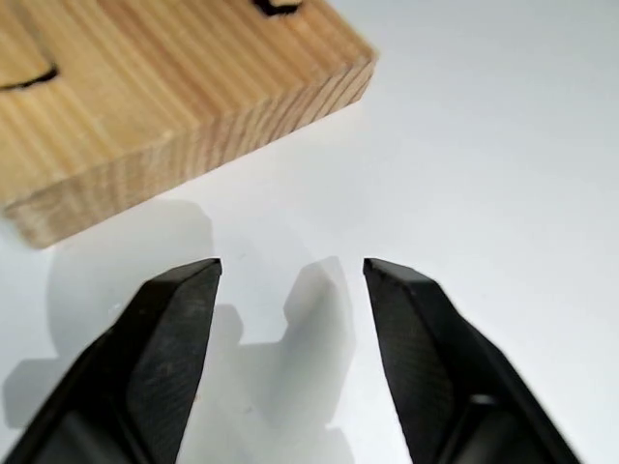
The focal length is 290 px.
Between the spot at (147, 215) and the spot at (33, 188), the one lying at greater depth is the spot at (147, 215).
The photo places the spot at (221, 152) at a depth of 12.9 cm.
The spot at (331, 236) appears at a camera distance of 13.2 cm.
